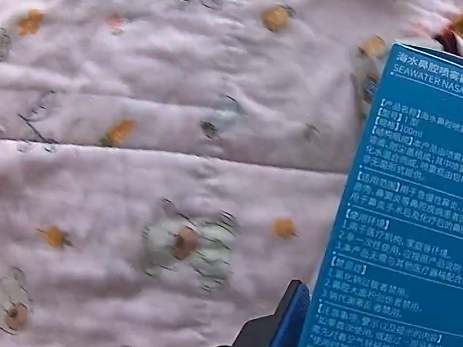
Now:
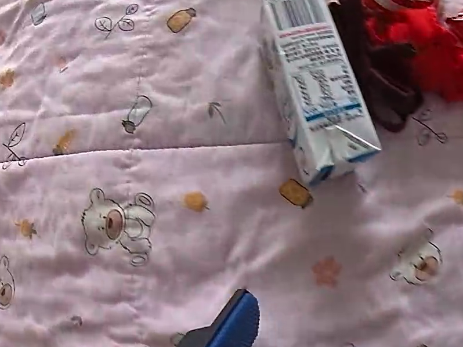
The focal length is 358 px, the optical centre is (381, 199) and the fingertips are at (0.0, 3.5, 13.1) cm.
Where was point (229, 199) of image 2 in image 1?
[317, 228]
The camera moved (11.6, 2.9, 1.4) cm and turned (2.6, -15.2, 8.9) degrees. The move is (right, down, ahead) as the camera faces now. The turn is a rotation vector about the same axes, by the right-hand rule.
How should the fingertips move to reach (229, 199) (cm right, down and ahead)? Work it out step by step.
In image 1: (317, 228)
Lens distortion: large, but it mostly cancels out here
Without the rotation = (317, 228) rotated by (-2.6, 15.2, -8.9) degrees = (419, 246)
Disparity in x = 419 - 229 = 190 px
Pixels from centre = 419 - 381 = 38 px
Depth = (focal length * move right - pixels from centre * move ahead) / disparity = (358 * 11.6 - 38 * 1.4) / 190 = (4152.8 - 53.2) / 190 = 4099.6 / 190 = 21.6 cm
Right of the camera ≈ -9.8 cm
Down from the camera ≈ 0.0 cm
From the fingertips = (right, down, depth) - fingertips = (-9.8, 0.0, 21.6) - (0.0, 3.5, 13.1) = (-9.8, -3.5, 8.5) cm
Between the fingers? no
